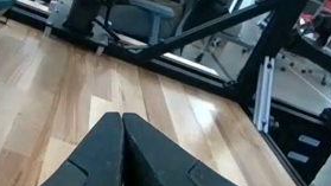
At what distance from the camera does the point at column 1, row 164 appear?
[a] 76.4 cm
[b] 35.2 cm
[c] 7.4 cm
[d] 16.2 cm
Answer: b
Looking at this photo, what's the depth of the point at column 294, row 127?
[a] 24.9 cm
[b] 89.5 cm
[c] 47.2 cm
Answer: b
Estimate depth: the point at column 92, row 26.
[a] 321.4 cm
[b] 74.2 cm
[c] 669.0 cm
[d] 154.4 cm
Answer: b
distance from camera to the point at column 33, row 85?
[a] 51.4 cm
[b] 27.8 cm
Answer: a
Tell me the distance from the camera to the point at column 0, row 178.
[a] 7.9 cm
[b] 20.7 cm
[c] 33.6 cm
[d] 12.8 cm
Answer: c
What depth would a depth sensor at the camera report for the point at column 236, row 96?
[a] 283.3 cm
[b] 84.7 cm
[c] 154.9 cm
Answer: b
What depth does the camera see the point at column 75, row 57 at?
[a] 47.2 cm
[b] 32.9 cm
[c] 67.7 cm
[d] 22.9 cm
Answer: c
